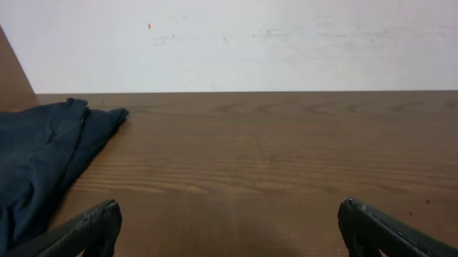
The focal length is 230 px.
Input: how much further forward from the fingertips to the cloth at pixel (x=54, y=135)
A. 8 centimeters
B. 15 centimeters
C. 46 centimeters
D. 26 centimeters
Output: D
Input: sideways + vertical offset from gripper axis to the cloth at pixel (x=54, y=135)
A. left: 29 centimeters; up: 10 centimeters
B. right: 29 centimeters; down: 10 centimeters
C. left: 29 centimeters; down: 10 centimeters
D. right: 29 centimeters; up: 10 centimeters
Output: C
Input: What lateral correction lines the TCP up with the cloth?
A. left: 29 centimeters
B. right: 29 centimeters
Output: A
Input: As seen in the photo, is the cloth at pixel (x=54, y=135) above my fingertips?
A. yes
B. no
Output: A
